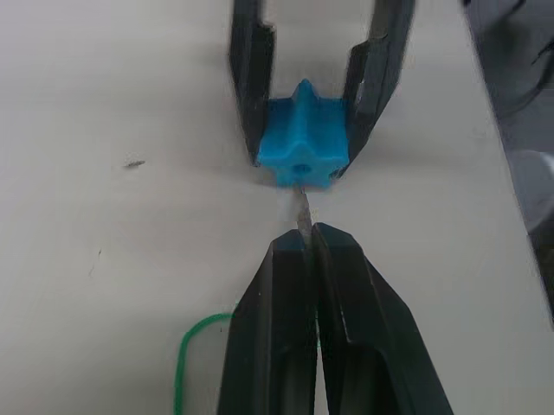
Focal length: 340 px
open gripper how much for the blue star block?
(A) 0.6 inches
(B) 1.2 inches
B
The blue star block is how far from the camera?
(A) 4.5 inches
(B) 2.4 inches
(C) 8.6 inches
A
